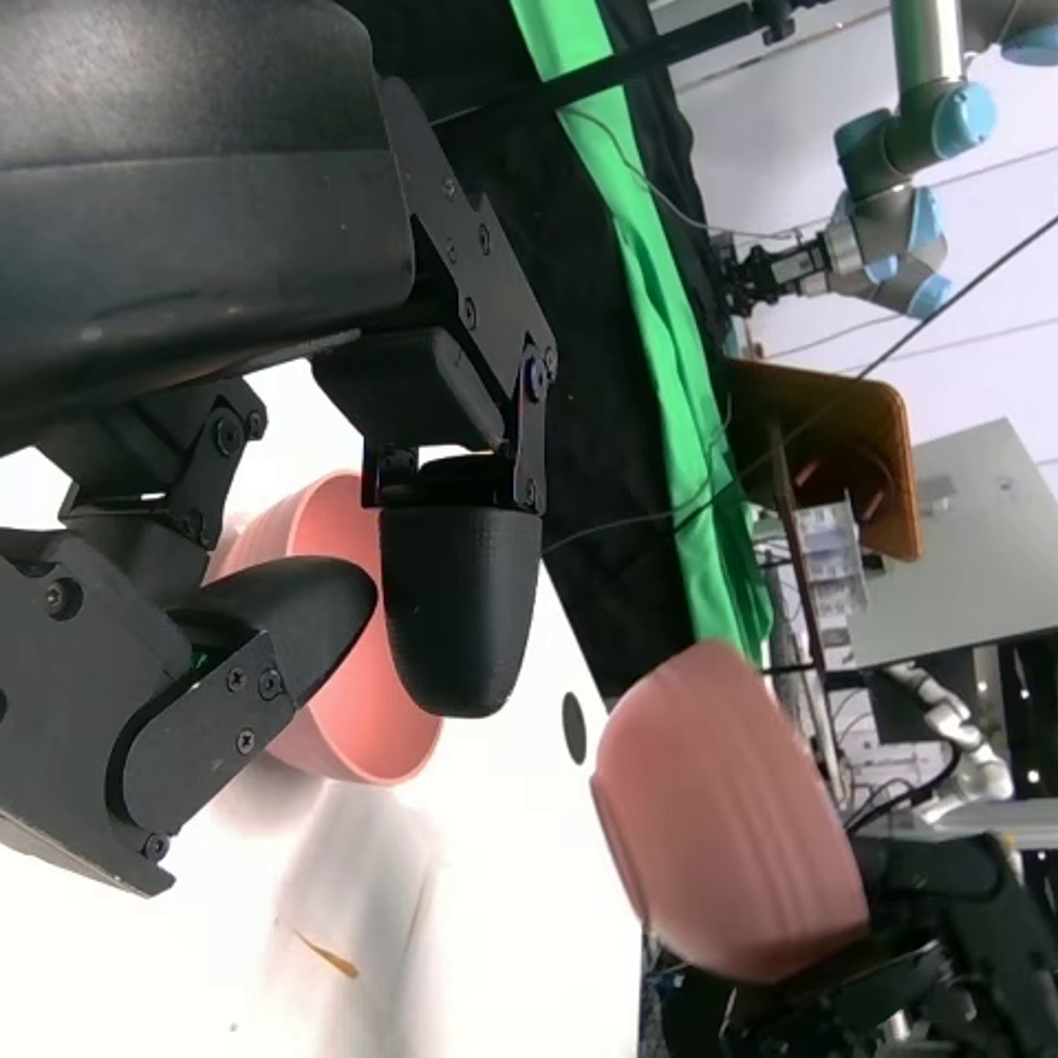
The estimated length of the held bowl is 103mm.
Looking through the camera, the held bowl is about 268mm away.
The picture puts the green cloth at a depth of 980mm.
